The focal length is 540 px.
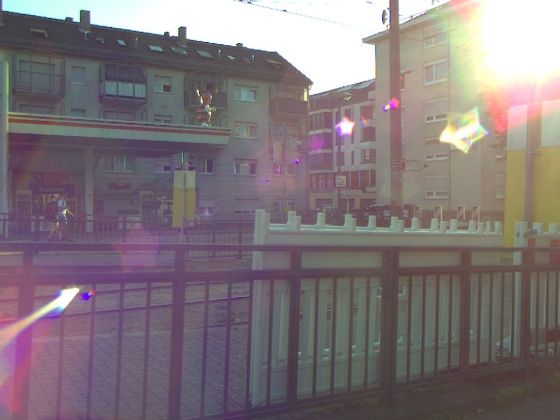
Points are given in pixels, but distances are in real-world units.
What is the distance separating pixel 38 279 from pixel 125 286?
1942 mm

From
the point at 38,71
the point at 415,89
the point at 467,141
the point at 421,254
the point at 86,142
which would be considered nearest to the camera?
the point at 421,254

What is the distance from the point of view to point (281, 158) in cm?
1622

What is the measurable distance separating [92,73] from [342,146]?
4855 cm

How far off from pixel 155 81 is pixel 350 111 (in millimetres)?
40430

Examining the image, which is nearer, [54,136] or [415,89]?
[54,136]

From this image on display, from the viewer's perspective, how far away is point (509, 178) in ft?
17.1

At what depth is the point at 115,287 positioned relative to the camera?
863 cm

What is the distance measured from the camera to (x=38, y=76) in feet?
116

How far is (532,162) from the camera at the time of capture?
5.02m

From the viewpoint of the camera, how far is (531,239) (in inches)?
177

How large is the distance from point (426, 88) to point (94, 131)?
26129 millimetres

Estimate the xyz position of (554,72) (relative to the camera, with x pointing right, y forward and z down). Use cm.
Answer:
(1035, 2134, -505)

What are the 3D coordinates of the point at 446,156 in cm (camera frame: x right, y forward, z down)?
(1181, 3953, -369)

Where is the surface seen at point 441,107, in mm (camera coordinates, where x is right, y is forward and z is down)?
(11557, 39954, -7180)

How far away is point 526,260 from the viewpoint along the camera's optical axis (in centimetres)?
450

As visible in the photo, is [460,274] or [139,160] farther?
[139,160]

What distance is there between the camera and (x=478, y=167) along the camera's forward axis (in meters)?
37.7

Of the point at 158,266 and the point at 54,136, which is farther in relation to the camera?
the point at 54,136

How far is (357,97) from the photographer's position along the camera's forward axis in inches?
3044

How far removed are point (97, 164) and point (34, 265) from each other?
29.0 meters

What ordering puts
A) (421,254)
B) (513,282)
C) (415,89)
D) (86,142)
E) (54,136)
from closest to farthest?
1. (421,254)
2. (513,282)
3. (54,136)
4. (86,142)
5. (415,89)

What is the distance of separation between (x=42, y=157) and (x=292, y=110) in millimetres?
20548
